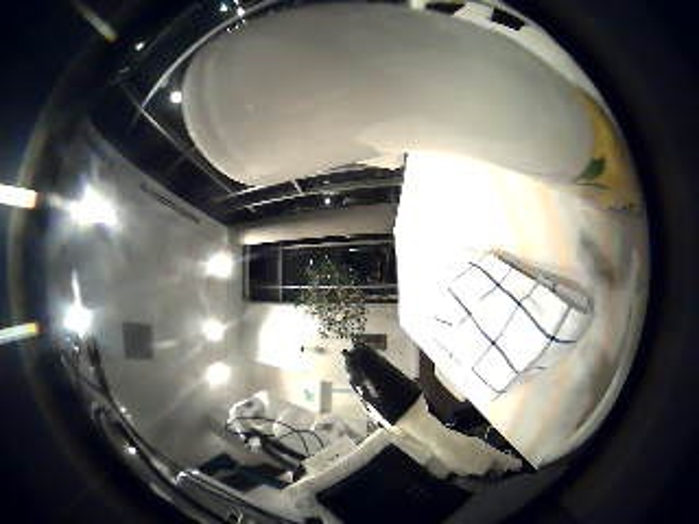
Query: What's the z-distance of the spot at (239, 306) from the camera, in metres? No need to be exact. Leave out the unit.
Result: 3.33
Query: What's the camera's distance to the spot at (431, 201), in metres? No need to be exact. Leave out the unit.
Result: 0.54
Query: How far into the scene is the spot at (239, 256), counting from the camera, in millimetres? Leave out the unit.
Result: 3514
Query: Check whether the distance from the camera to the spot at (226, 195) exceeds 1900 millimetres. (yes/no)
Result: yes
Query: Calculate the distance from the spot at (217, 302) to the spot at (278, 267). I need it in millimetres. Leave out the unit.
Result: 1561
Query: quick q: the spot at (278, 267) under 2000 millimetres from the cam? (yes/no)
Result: no
